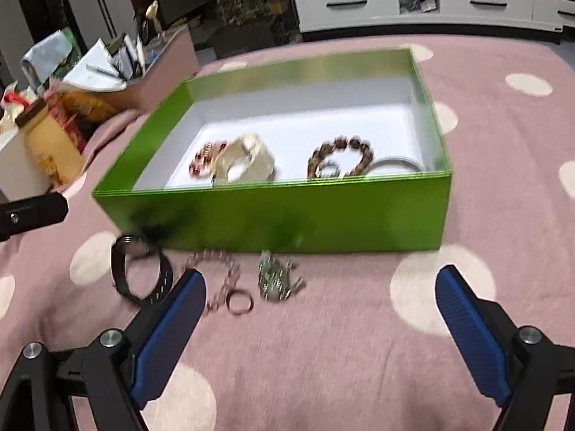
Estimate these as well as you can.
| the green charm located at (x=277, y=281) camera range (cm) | 21 |
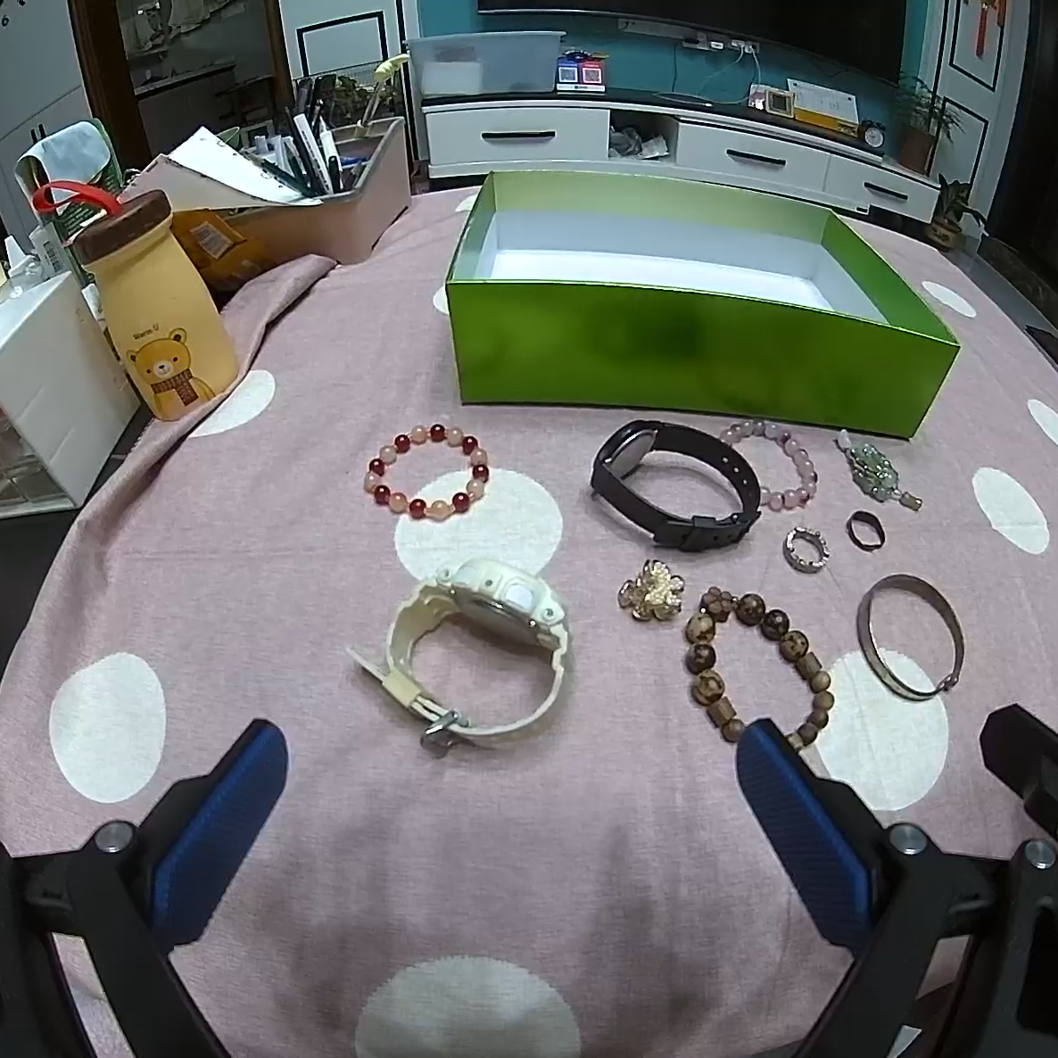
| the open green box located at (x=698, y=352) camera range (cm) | 24 |
